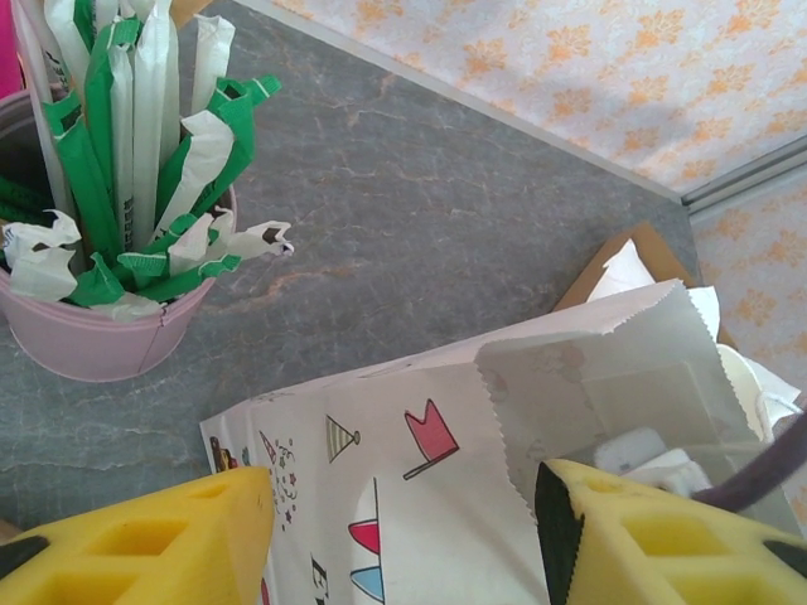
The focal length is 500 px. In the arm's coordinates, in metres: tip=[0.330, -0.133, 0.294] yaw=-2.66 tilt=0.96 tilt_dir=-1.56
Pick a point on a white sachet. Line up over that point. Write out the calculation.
White sachet: pixel (214, 38)
Going straight down, the gripper lands at: (169, 492)
Gap right in the picture: about -0.039 m, after correcting for the viewing angle (in raw pixels, the point is right of the landing spot)
Gap up in the picture: about 0.163 m
Picture right, in the arm's axes = (cos(yaw), sin(yaw)) = (cos(-2.66), sin(-2.66)) = (-0.886, -0.463)
Picture up, in the arm's axes = (-sin(yaw), cos(yaw)) = (0.463, -0.886)
Move = gap right * picture right + gap up * picture up = -0.039 * (-0.886, -0.463) + 0.163 * (0.463, -0.886) = (0.110, -0.126) m
New position = tip + move = (0.330, -0.133) + (0.110, -0.126) = (0.440, -0.259) m
Length of the move = sqrt(0.110^2 + (-0.126)^2) = 0.167 m
Lined up to begin with (within 0.02 m)? 0.167 >= 0.02, so no
